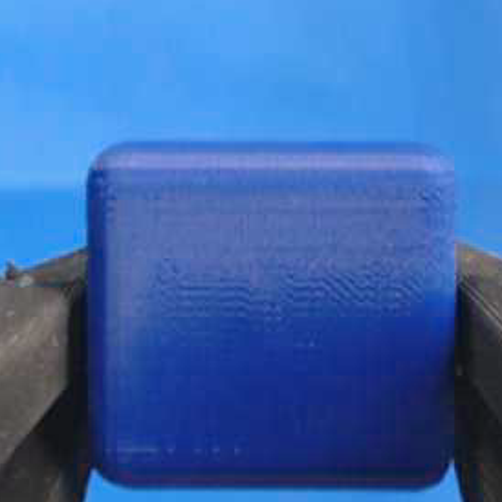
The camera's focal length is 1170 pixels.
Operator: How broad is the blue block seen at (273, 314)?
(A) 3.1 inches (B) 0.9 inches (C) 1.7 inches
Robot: (C)
